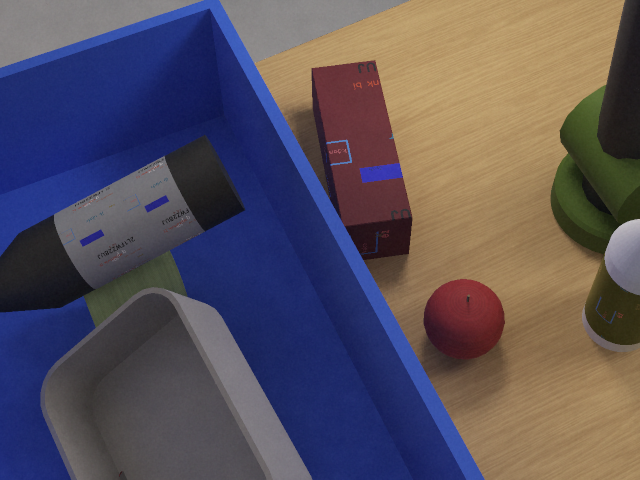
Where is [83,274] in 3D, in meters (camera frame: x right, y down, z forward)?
(-0.204, 0.030, 0.958)

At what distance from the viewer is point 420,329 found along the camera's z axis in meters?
1.090

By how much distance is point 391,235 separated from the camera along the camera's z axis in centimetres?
110.1

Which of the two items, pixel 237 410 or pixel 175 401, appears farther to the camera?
pixel 175 401

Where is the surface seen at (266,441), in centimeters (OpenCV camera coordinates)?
(-4.3, 16.2, 89.4)

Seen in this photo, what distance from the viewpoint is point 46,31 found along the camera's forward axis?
2217 mm

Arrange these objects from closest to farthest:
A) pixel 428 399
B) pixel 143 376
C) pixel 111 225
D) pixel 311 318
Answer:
pixel 428 399, pixel 111 225, pixel 143 376, pixel 311 318

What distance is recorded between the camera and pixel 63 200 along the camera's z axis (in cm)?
117.4

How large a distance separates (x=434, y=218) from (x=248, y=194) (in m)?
0.198

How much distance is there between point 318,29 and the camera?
87.02 inches

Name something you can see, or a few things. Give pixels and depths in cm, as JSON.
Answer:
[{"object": "box", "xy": [361, 158], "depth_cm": 111.7}]

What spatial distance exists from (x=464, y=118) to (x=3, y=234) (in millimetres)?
511

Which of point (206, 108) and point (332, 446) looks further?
point (206, 108)

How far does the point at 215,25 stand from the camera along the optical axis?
3.594 ft

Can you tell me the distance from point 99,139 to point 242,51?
210 mm

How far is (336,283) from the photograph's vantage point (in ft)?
3.303

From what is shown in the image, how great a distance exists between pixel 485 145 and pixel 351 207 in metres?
0.207

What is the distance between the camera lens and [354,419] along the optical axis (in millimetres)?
1037
